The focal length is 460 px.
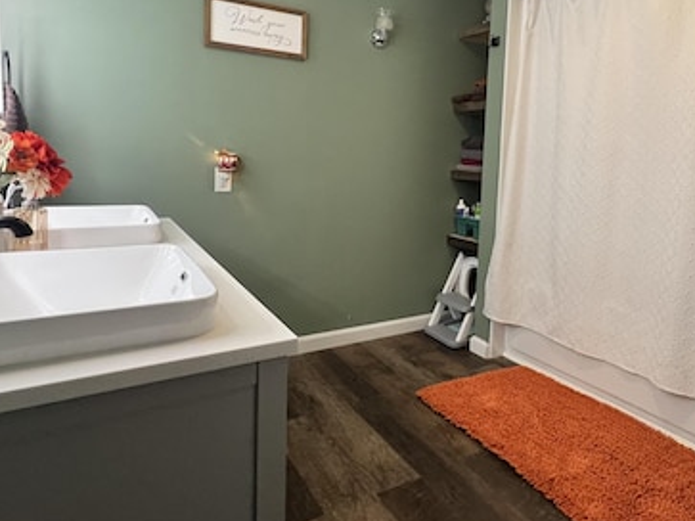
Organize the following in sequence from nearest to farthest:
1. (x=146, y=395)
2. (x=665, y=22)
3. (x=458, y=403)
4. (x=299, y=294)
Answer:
(x=146, y=395)
(x=665, y=22)
(x=458, y=403)
(x=299, y=294)

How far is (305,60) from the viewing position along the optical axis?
233 centimetres

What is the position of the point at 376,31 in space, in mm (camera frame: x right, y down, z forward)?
(166, -1272, 2408)

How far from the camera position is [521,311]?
2318 mm

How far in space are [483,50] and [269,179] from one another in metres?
1.60

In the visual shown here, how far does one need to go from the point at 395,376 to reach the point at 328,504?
87 centimetres

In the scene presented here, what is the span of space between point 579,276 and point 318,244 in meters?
1.36

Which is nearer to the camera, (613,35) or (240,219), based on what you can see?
(613,35)

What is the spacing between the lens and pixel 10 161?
1.28 m

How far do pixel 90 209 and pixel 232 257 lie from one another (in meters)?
0.70

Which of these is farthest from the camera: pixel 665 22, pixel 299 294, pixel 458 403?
pixel 299 294

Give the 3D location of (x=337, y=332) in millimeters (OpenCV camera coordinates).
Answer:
(-22, 385, 2755)

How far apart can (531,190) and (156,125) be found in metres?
1.79

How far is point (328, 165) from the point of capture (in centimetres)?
252

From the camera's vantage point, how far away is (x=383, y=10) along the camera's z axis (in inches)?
93.8

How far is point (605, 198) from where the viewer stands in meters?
1.82

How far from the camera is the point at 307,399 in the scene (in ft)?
7.29

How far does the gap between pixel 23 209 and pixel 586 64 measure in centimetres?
211

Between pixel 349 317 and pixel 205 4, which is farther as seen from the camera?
pixel 349 317

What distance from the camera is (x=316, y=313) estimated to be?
2.68 metres

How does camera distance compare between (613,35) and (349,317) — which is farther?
(349,317)

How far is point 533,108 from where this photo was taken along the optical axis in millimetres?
2133

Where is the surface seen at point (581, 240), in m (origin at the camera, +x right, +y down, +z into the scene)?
(1.08, -0.09, 1.96)
